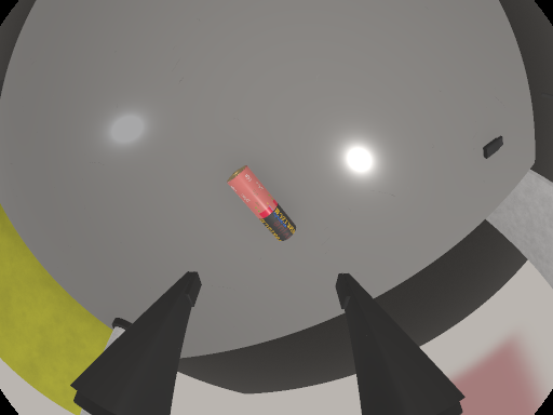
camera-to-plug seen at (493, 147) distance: 13.9 centimetres.
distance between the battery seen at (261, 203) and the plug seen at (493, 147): 27.8 centimetres.
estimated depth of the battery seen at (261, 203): 16.1 centimetres.
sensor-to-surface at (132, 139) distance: 15.1 centimetres.
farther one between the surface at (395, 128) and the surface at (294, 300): The surface at (294, 300).
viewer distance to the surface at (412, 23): 9.8 centimetres.
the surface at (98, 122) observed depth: 13.9 centimetres.
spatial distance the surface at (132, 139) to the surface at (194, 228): 10.9 centimetres.
